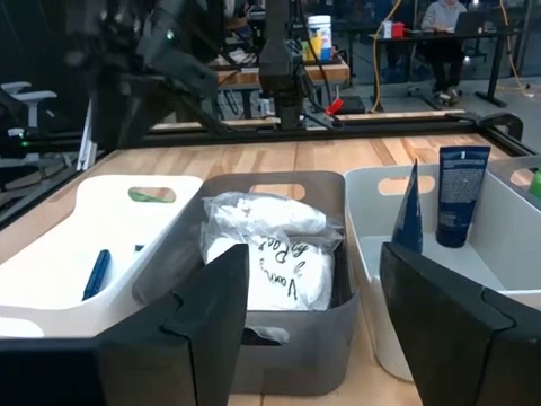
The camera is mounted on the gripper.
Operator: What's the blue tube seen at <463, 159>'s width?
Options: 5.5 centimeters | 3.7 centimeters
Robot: 3.7 centimeters
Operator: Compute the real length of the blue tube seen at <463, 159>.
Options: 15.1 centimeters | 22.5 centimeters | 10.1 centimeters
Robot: 10.1 centimeters
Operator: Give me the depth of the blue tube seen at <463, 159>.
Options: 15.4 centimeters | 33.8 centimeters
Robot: 33.8 centimeters
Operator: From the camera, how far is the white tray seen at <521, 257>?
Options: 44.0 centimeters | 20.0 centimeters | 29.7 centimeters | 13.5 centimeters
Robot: 29.7 centimeters
